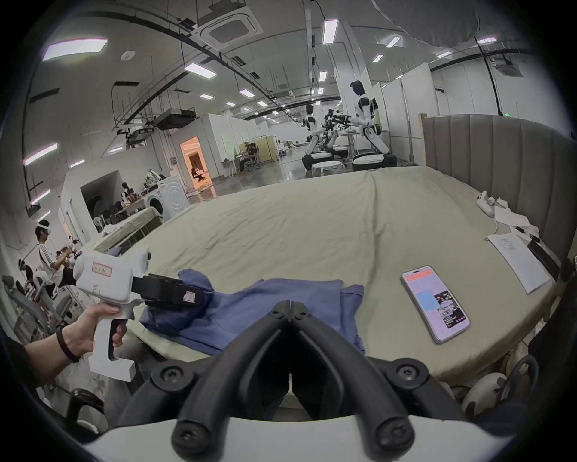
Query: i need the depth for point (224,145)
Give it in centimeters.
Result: 679.9 centimeters
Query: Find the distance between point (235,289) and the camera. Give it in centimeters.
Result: 34.1 centimeters
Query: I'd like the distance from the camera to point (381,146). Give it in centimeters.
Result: 217.3 centimeters
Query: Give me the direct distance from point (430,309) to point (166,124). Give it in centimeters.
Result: 823.7 centimeters
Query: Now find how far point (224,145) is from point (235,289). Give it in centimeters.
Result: 811.2 centimeters
